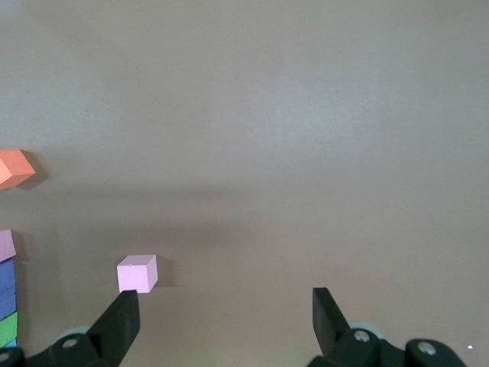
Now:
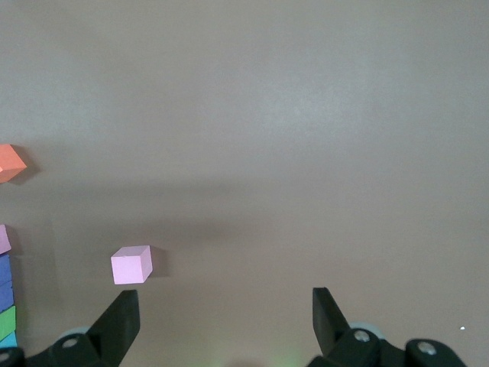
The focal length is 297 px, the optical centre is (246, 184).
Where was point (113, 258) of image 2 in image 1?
[119, 267]
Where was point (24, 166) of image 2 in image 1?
[33, 171]
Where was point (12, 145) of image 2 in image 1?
[22, 151]
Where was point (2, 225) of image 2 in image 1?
[8, 231]
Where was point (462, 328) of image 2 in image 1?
[470, 347]
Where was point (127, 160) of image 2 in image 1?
[137, 168]
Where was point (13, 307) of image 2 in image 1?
[15, 314]
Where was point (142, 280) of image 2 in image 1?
[148, 290]
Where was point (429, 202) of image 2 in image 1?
[437, 218]
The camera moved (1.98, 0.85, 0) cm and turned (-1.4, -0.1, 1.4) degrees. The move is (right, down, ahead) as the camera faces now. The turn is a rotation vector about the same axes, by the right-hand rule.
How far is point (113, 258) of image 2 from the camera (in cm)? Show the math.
Same point in image 1: (119, 267)
Lens distortion: small
With the camera's turn undone = (119, 267) rotated by (1.4, 0.1, -1.4) degrees = (122, 262)
Shift in x = 122 - 113 = 9 px, too small to triangulate
Depth: about 59.8 cm
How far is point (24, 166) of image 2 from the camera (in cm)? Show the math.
Same point in image 1: (33, 171)
Lens distortion: small
With the camera's turn undone = (33, 171) rotated by (1.4, 0.1, -1.4) degrees = (33, 169)
Shift in x = 33 - 24 = 9 px, too small to triangulate
Depth: about 62.1 cm
